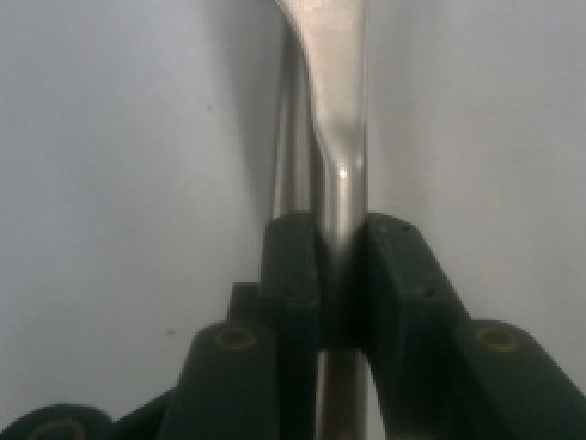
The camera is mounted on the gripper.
<question>Tell me how far into the scene the spot at column 333, row 139 sits, measured from the camera.</question>
<answer>approx. 8.8 centimeters</answer>
<question>I'd like the distance from the camera to the spot at column 357, row 82.</question>
<answer>approx. 9.0 centimeters</answer>
<question>Distance of the silver handle at column 340, row 173 from the lens?</question>
<answer>approx. 8.8 centimeters</answer>
